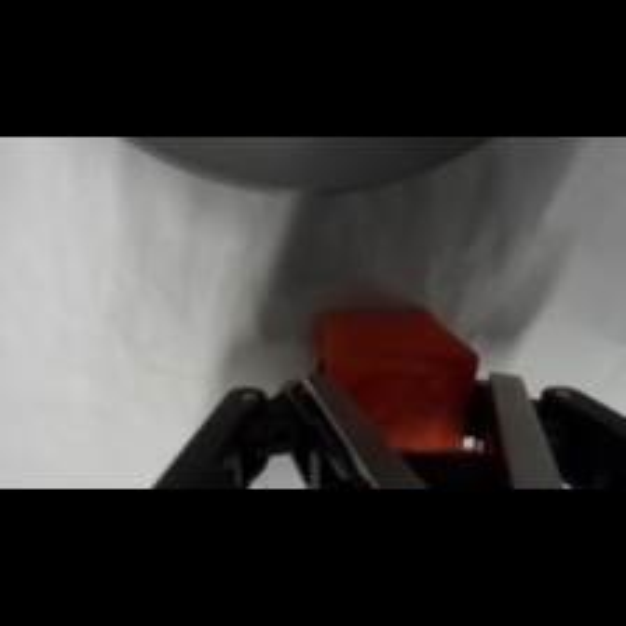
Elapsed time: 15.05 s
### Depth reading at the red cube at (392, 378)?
11.9 cm

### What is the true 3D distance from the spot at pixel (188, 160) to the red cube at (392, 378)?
9.2 cm

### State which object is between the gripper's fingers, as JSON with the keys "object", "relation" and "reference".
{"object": "red block", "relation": "between", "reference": "gripper fingers"}

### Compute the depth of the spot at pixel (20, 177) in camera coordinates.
14.5 cm

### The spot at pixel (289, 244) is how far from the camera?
15.4 cm

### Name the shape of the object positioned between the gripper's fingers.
Roughly a cube

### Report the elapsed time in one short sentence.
The elapsed time is 15.05 s.

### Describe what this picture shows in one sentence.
A gripper has its two fingers around a red block over a pale, shadowed surface, with a dark rounded shape at the top of the view.

